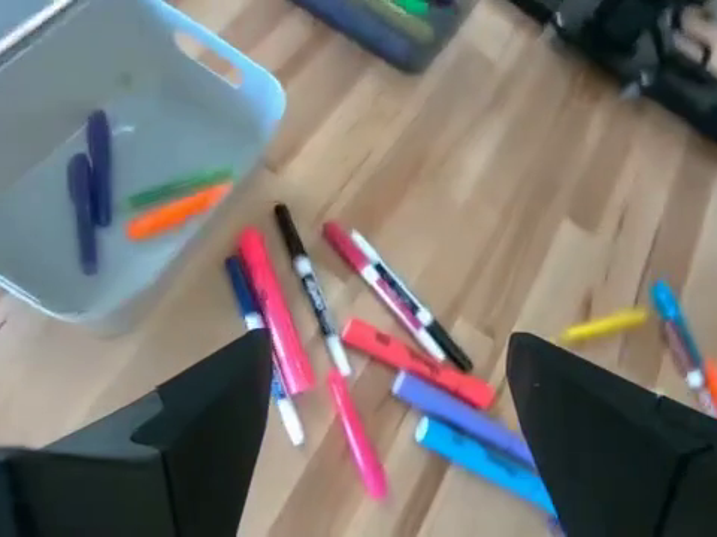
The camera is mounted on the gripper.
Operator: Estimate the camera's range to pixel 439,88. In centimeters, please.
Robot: 45.2 cm
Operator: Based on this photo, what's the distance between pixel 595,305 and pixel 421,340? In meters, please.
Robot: 0.168 m
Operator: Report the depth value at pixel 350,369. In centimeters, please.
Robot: 34.2 cm
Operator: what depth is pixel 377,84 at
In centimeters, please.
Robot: 43.6 cm
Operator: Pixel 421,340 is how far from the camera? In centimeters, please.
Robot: 36.0 cm
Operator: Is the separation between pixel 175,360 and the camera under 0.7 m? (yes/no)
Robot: yes
